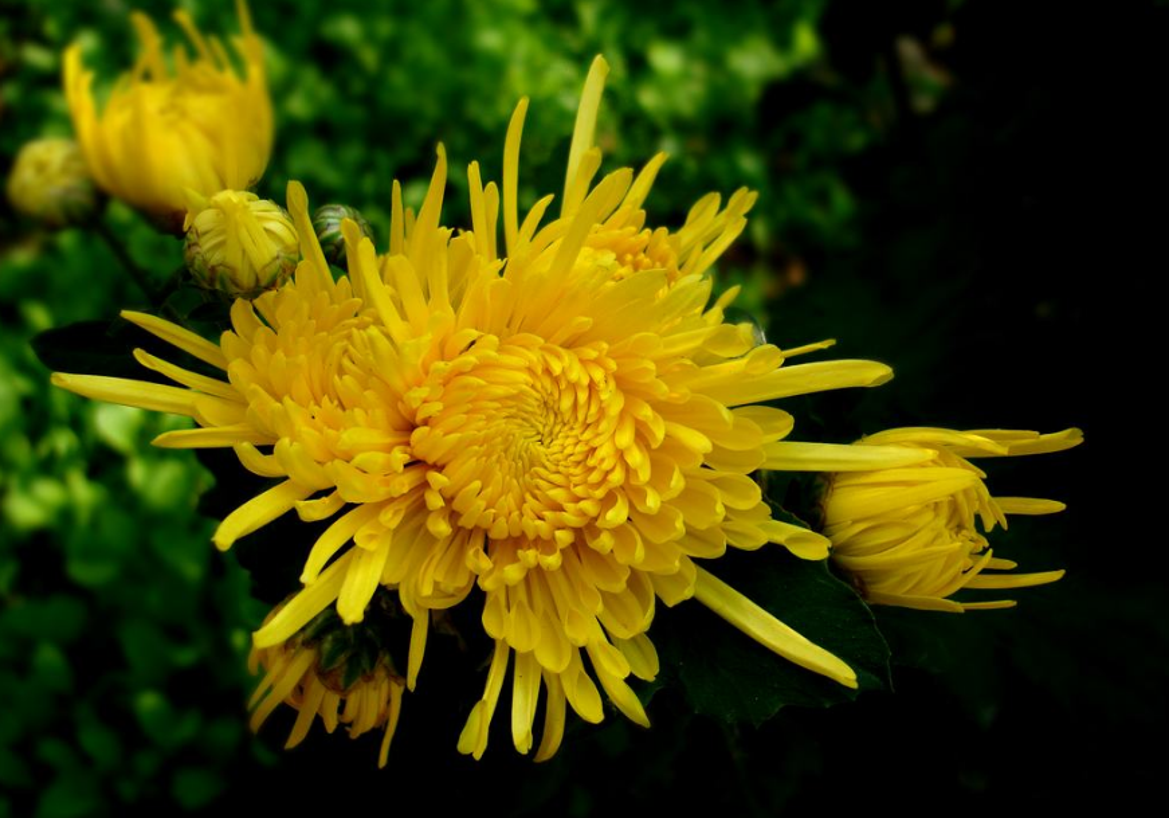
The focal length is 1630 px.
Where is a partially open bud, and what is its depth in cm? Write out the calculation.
Position in the image: (932, 517)
Edges: (832, 560), (1082, 439)
Span in pixels = √((1082 − 832)² + (560 − 439)²) = 278 px
Physical span ≈ 3.5 cm
Depth = focal length × physical span ÷ span in pixels = 1630 × 3.5 ÷ 278 = 20.5 cm
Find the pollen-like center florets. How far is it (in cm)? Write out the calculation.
Position in the image: (524, 437)
Edges: (414, 431), (634, 442)
Span in pixels = √((634 − 414)² + (442 − 431)²) = 220 px
Physical span ≈ 2.7 cm
Depth = focal length × physical span ÷ span in pixels = 1630 × 2.7 ÷ 220 = 20.0 cm
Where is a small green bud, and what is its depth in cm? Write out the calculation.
Position in the image: (240, 243)
Edges: (187, 227), (295, 262)
Span in pixels = √((295 − 187)² + (262 − 227)²) = 114 px
Physical span ≈ 1.4 cm
Depth = focal length × physical span ÷ span in pixels = 1630 × 1.4 ÷ 114 = 20.0 cm
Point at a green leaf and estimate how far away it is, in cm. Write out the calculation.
Position in the image: (752, 665)
Edges: (661, 657), (875, 625)
Span in pixels = √((875 − 661)² + (657 − 625)²) = 216 px
Physical span ≈ 2.7 cm
Depth = focal length × physical span ÷ span in pixels = 1630 × 2.7 ÷ 216 = 20.4 cm
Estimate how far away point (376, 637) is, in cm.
20.4
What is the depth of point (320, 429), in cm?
19.1
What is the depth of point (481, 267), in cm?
19.6
